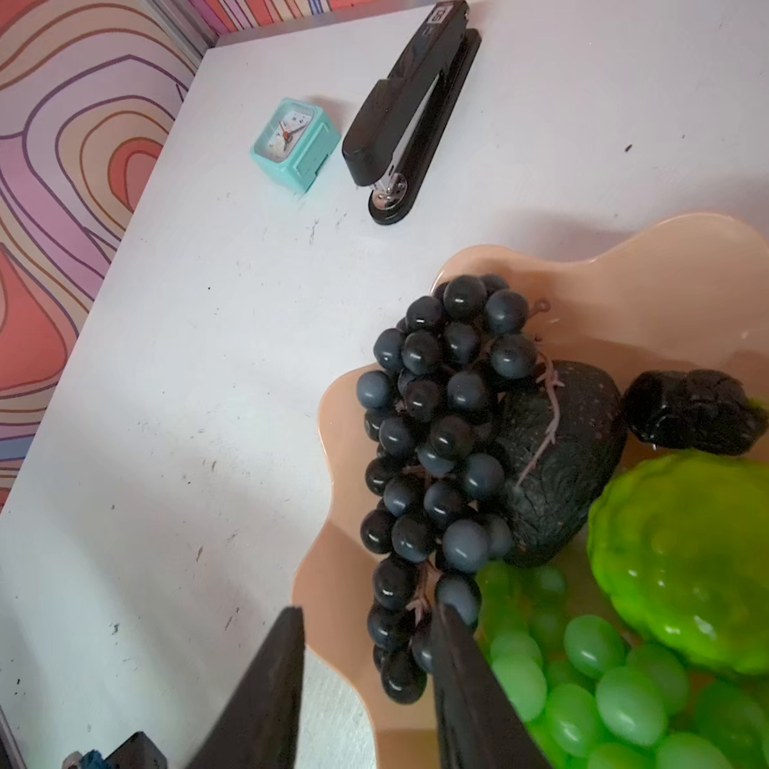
Question: Moving straight from the camera at a steady speed, which of the black stapler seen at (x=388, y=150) or the dark rounded fruit seen at (x=375, y=527) would be reached sooner?
Answer: The dark rounded fruit.

Question: Which direction, right or left, would the dark rounded fruit seen at (x=375, y=527) need to go to end up on the other side of the bumpy lime-green ball as seen by the camera?
Answer: Right.

Question: If the black stapler were slid straight toward the bumpy lime-green ball, would it move left or right across the image?
Answer: Right.

